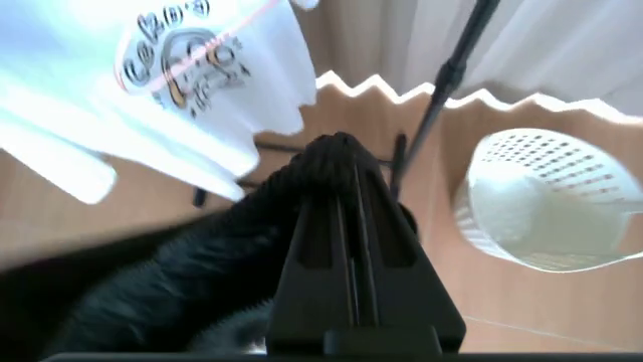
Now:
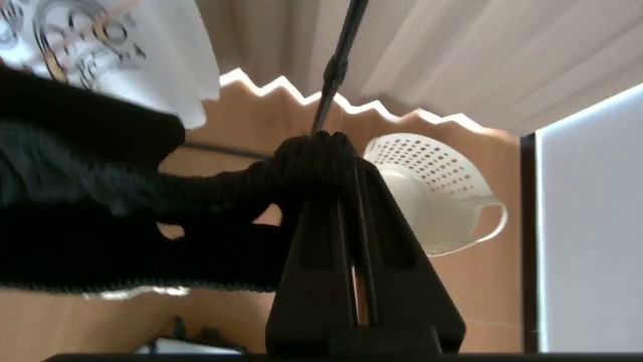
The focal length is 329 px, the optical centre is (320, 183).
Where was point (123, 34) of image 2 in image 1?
[230, 56]
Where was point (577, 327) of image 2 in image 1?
out of view
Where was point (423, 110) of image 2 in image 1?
[541, 94]
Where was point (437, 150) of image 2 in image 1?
[565, 145]
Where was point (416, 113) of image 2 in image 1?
[532, 99]
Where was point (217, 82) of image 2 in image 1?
[314, 88]
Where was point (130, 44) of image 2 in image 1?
[236, 65]
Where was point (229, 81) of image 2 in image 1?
[323, 85]
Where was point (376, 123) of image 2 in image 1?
[481, 114]
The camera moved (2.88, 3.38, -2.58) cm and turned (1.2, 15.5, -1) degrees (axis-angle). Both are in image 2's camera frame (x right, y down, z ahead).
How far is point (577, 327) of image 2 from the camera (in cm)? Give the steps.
Match in image 1: out of view, so can't triangulate
Depth by eye ≈ 107.7 cm
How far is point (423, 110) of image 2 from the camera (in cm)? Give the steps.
Match in image 1: (541, 94)
Lens distortion: small
With the camera's turn undone = (541, 94) rotated by (-1.2, -15.5, 1) degrees = (430, 115)
Disparity in x = 430 - 423 = 7 px, too small to triangulate
Depth by eye ≈ 134.1 cm
